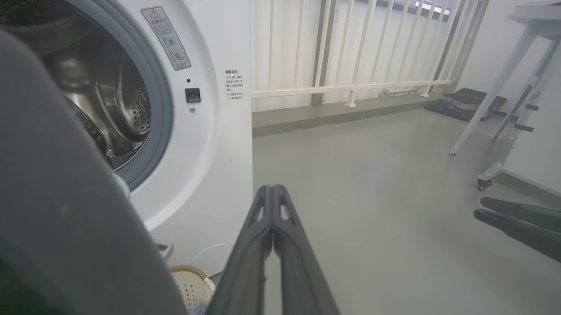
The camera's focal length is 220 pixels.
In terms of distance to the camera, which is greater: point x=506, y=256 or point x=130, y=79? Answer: Point x=506, y=256
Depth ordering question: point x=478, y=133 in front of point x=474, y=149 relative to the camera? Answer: No
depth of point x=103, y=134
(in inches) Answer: Approx. 21.4 inches
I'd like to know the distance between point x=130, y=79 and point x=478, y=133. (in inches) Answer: Approx. 79.5 inches
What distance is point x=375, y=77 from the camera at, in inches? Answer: Approx. 64.5 inches
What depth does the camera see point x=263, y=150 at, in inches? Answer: Approx. 46.3 inches
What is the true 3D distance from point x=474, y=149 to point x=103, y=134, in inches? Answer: Approx. 70.1 inches
